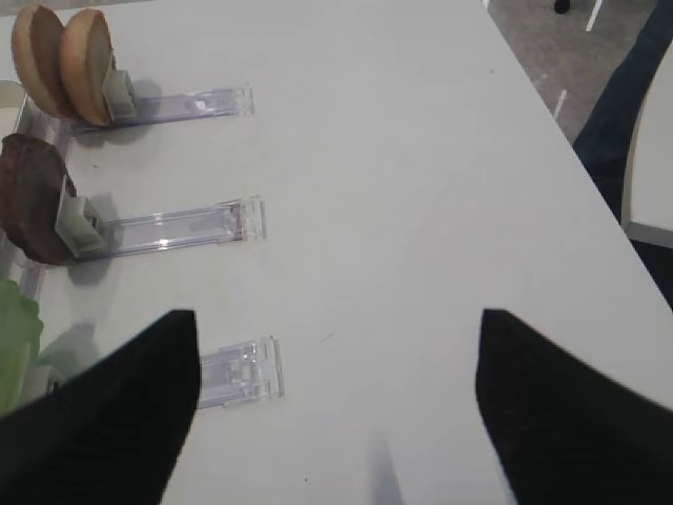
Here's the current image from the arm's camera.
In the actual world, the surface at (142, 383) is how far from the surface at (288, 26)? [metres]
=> 0.543 metres
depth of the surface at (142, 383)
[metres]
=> 0.090 metres
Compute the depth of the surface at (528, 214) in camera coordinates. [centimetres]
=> 40.6 centimetres
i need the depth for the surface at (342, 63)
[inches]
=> 20.8 inches
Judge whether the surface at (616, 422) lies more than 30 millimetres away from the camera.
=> yes
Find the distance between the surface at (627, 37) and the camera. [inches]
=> 68.2 inches
